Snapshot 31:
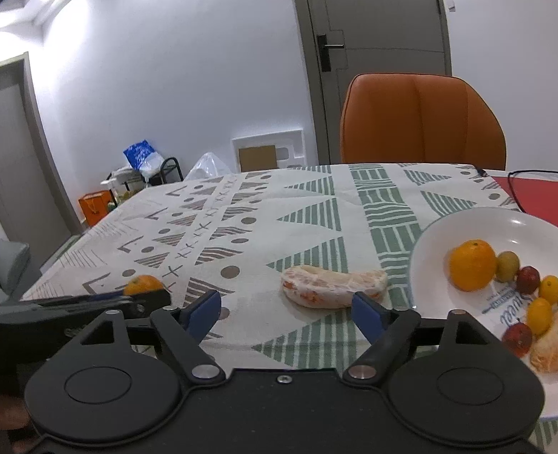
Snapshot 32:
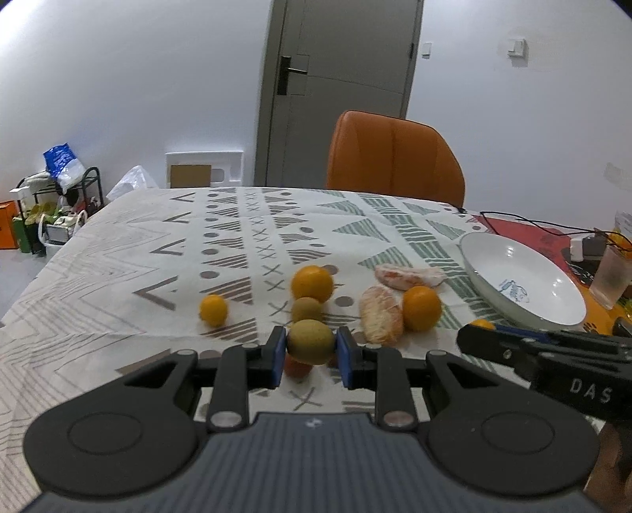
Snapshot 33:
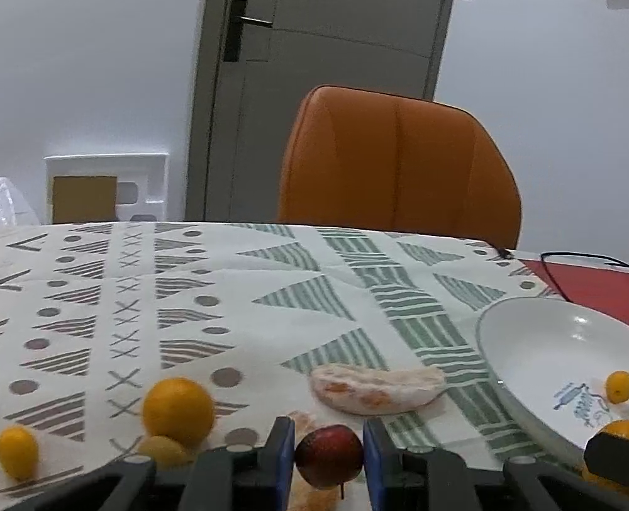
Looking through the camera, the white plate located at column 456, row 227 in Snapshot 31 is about 20.0 cm away.
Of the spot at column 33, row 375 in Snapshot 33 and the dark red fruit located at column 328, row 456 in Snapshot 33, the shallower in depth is the dark red fruit located at column 328, row 456 in Snapshot 33.
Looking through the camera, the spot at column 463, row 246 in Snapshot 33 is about 56.3 cm away.
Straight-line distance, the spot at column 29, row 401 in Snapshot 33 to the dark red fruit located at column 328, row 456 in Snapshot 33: 19.4 cm.
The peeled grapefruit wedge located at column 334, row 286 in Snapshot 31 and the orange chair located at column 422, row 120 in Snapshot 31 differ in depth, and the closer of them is the peeled grapefruit wedge.
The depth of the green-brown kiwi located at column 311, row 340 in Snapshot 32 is 14.1 cm.
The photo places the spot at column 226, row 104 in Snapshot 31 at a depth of 157.5 cm.
